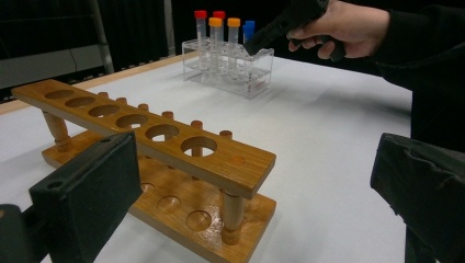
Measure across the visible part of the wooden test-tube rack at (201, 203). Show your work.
Real size ≈ 24.7 cm
Edges: (14, 91), (267, 220)
Size in pixels = √((267 - 14)² + (220 - 91)²) = 284 px
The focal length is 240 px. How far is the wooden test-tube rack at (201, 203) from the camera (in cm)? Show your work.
Depth = focal length × real size / size in pixels = 240 × 24.7 / 284 = 20.9 cm
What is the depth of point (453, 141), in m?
1.14
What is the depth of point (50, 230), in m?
0.06
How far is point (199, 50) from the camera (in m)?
0.43
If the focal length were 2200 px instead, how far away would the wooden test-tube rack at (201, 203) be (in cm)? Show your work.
Depth = focal length × real size / size in pixels = 2200 × 24.7 / 284 = 191.3 cm
